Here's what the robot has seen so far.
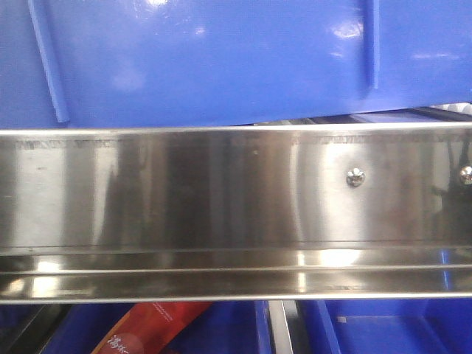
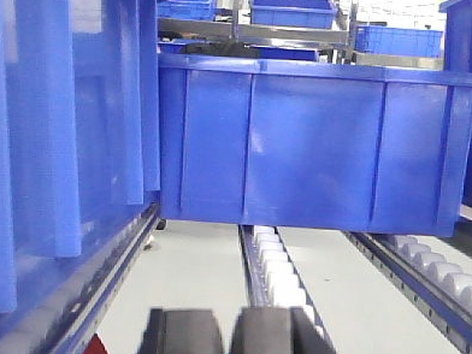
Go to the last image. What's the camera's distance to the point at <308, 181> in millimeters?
about 638 millimeters
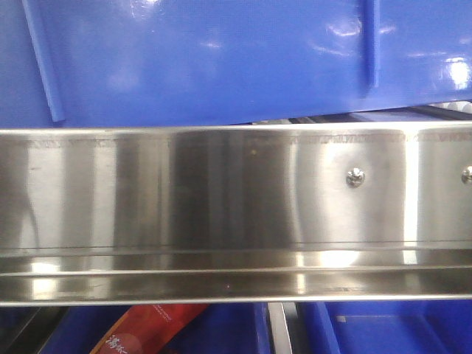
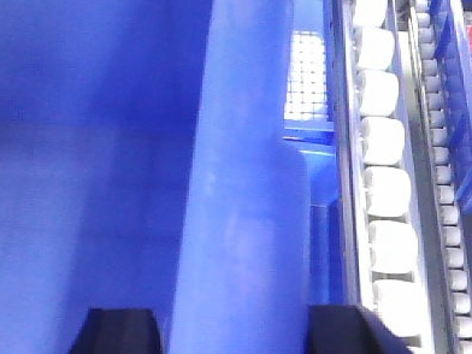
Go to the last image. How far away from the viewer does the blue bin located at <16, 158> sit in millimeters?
about 305 millimeters
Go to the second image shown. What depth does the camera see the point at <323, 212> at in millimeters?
about 639 millimeters
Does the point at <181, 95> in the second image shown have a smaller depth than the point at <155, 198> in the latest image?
no
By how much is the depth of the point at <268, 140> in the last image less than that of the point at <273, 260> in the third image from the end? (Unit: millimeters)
418 millimeters
